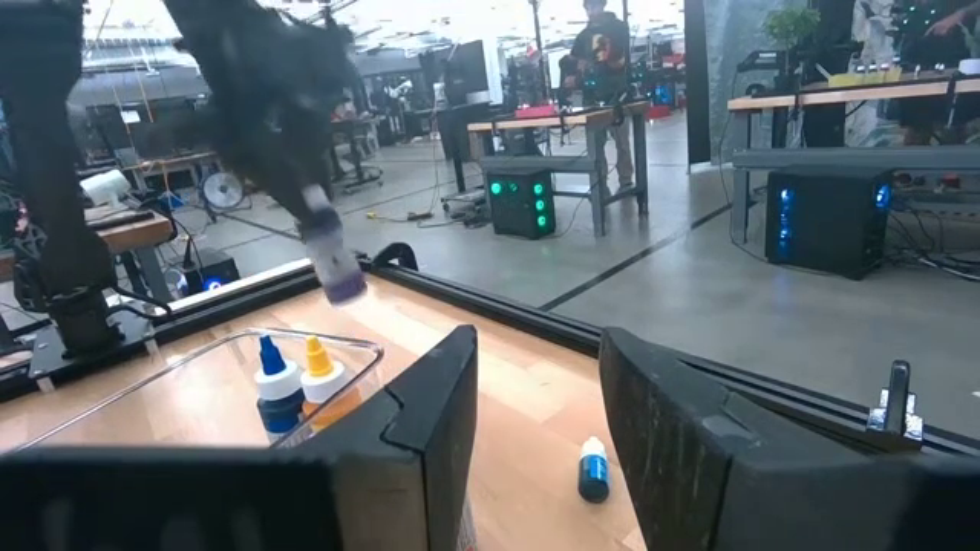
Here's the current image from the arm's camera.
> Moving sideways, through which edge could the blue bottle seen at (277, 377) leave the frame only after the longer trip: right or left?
right
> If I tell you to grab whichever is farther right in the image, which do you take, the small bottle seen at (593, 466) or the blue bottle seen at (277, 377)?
the small bottle
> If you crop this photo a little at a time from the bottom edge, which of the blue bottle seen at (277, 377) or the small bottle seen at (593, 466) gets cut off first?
the small bottle
